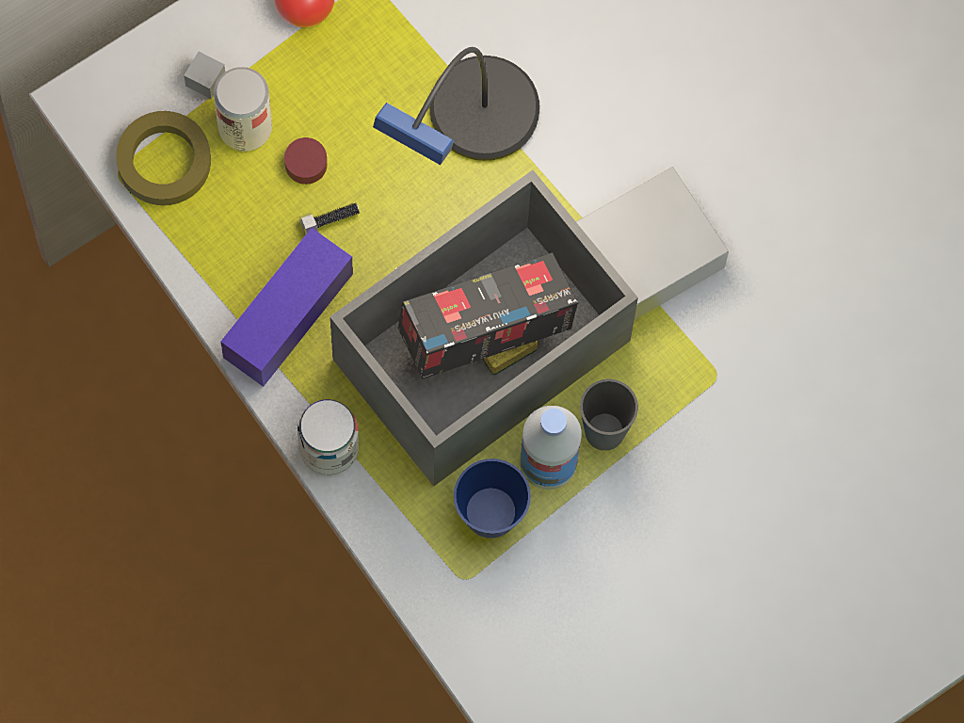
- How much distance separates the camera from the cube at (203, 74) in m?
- Roughly 4.76 metres
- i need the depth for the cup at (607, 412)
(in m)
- Roughly 4.67 metres
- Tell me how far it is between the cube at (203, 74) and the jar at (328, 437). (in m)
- Roughly 0.51 metres
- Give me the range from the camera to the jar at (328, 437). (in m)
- Roughly 4.56 metres
